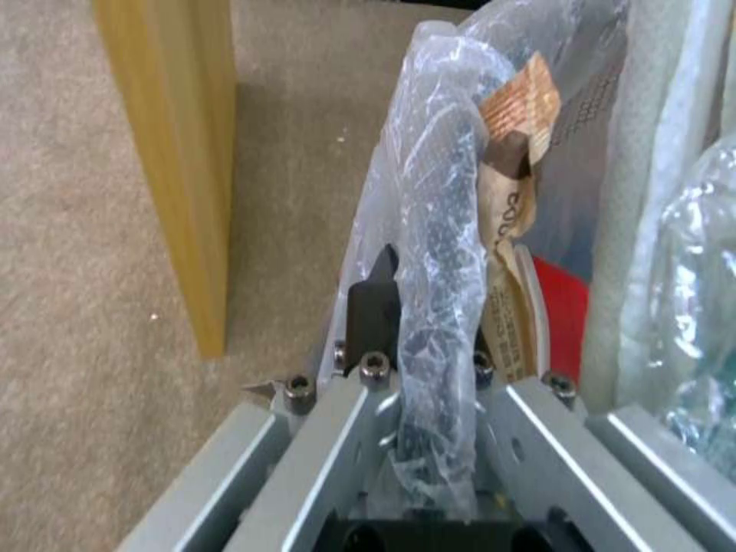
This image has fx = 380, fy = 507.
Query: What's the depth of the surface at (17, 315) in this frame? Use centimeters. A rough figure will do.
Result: 39 cm
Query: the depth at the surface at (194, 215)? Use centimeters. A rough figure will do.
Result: 29 cm
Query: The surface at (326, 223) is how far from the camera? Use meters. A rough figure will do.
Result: 0.52 m
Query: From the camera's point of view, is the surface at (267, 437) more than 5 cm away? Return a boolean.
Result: true
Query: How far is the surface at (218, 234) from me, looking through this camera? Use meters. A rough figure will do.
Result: 0.39 m
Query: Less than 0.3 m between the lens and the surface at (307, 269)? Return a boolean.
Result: false
